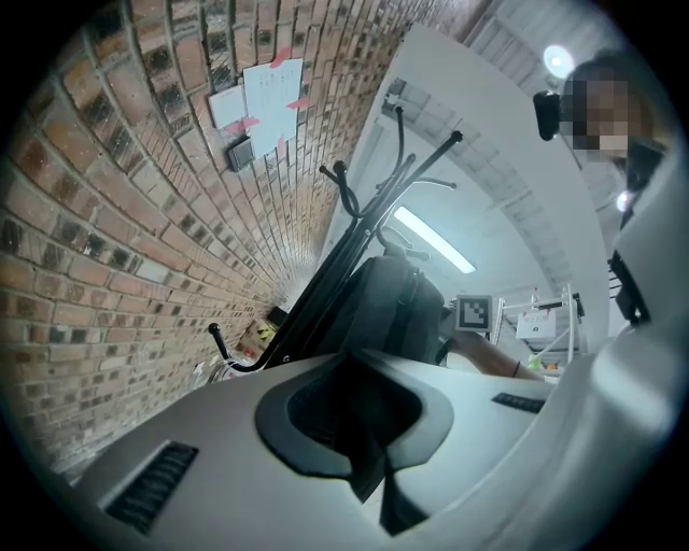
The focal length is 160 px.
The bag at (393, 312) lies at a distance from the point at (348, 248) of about 16.9 cm.
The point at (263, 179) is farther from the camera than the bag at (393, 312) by 39.8 cm.
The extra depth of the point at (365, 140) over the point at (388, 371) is 106.5 cm.
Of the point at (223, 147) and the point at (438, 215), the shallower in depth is the point at (223, 147).
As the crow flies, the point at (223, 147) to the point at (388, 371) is 56.5 cm.
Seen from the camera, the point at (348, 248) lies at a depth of 28.2 cm.
